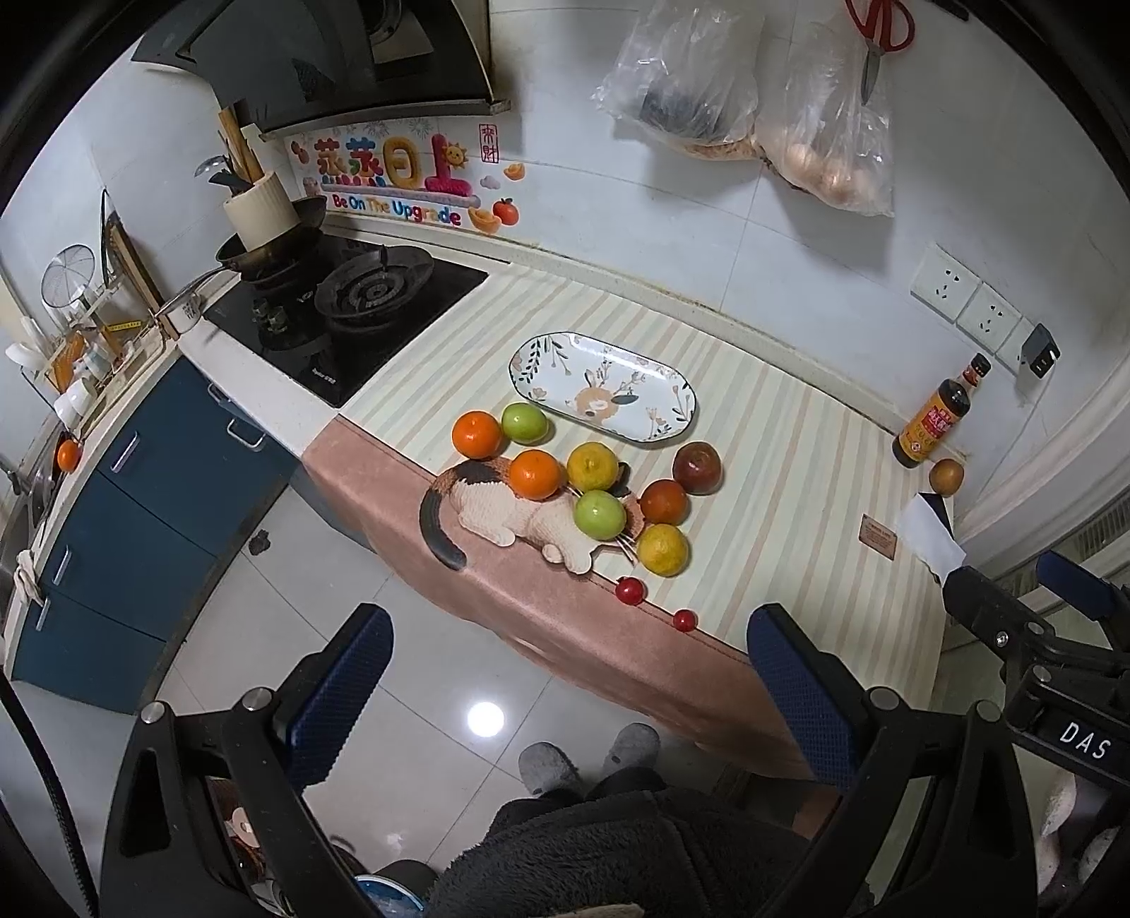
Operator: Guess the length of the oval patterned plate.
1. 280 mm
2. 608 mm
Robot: 1
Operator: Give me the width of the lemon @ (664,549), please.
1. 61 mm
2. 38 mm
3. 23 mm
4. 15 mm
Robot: 1
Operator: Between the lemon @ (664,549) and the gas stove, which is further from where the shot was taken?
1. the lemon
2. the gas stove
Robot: 2
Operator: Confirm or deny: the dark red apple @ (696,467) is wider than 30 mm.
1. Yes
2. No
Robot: 1
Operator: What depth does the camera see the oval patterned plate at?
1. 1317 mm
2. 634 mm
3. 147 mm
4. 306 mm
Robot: 2
